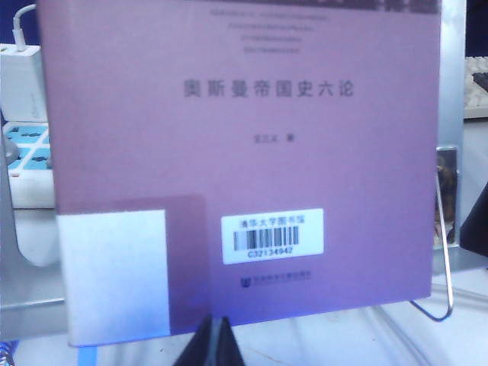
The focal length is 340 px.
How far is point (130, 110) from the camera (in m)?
0.116
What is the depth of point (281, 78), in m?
0.127
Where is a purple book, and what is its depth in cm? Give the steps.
Position in the image: (244, 152)
Endpoints: (53, 173), (435, 173)
Size in the image = 435 − 53 = 382 px
Physical size ≈ 14.7 cm
Distance = focal length × physical size / size in the image = 340 × 14.7 / 382 = 13.1 cm
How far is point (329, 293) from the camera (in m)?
0.143
